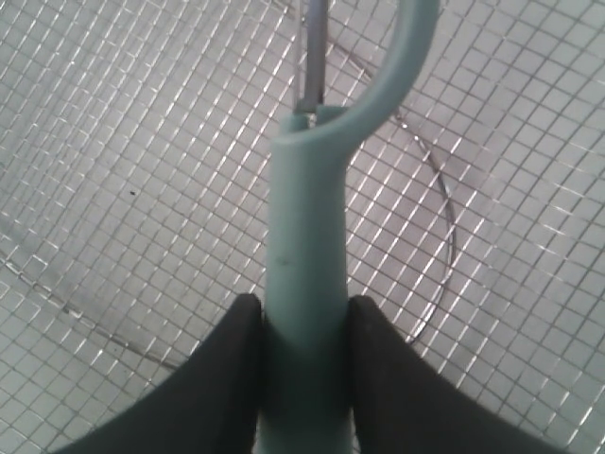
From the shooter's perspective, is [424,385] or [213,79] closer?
[424,385]

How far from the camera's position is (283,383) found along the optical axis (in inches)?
3.88

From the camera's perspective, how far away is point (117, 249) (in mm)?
162

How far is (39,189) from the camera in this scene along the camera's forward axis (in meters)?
0.165

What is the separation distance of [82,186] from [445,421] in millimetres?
142

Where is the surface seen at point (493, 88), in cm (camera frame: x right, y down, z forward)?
(5.9, -3.6, 14.4)

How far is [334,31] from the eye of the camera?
0.513 feet

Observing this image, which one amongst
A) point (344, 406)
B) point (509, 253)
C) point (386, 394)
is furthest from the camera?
point (509, 253)

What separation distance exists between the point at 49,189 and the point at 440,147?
13.4cm

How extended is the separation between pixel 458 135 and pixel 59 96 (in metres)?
0.137

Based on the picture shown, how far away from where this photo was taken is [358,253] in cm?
15.4

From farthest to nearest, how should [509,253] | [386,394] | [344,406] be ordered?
[509,253] > [344,406] > [386,394]

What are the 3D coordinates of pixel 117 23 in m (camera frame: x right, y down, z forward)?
(-0.064, -0.064, 0.165)

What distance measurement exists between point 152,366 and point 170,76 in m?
0.099

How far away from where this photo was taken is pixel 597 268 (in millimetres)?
151

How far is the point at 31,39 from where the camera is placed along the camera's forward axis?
167 millimetres

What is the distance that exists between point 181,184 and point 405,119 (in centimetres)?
7.9

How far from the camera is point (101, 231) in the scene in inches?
6.39

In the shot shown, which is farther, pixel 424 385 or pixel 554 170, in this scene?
pixel 554 170

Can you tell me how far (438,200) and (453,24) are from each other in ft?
0.179

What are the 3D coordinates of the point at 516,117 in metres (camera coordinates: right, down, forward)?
(0.064, -0.027, 0.140)

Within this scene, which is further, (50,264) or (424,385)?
(50,264)

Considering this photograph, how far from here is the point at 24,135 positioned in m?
0.166
